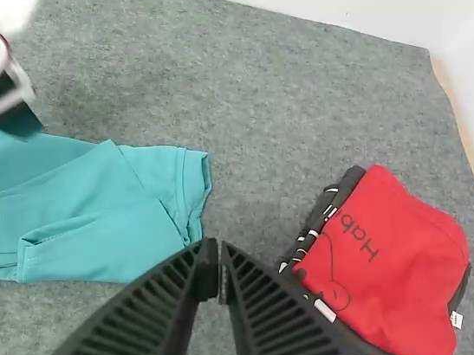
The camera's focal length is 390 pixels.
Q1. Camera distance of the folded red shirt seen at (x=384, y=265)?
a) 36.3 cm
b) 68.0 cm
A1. a

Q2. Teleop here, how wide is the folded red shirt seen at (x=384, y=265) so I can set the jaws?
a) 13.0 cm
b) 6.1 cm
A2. a

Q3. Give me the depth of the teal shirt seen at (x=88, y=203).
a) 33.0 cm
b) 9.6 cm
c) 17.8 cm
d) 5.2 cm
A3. a

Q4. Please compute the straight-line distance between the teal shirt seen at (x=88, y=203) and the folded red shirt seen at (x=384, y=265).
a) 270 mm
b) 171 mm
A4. a

